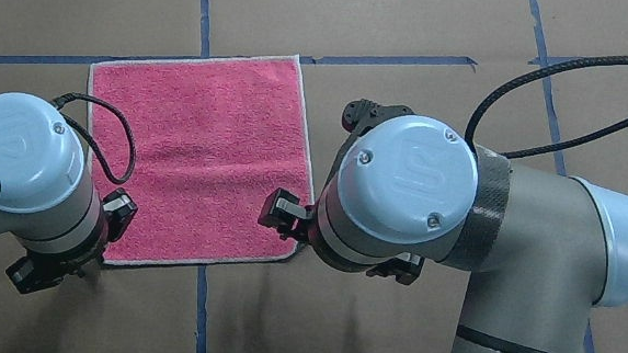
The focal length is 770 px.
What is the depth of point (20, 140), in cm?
48.3
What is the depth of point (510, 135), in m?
0.865
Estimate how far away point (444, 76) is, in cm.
89.3
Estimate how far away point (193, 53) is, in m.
0.899
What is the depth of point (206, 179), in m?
0.838
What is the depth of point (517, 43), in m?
0.904
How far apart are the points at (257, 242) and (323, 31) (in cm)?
27.1
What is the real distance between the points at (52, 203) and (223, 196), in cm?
34.1
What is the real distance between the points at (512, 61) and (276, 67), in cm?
27.8
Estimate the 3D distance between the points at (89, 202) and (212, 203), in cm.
26.5
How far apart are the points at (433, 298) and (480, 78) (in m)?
0.272
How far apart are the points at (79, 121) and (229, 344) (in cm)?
30.0
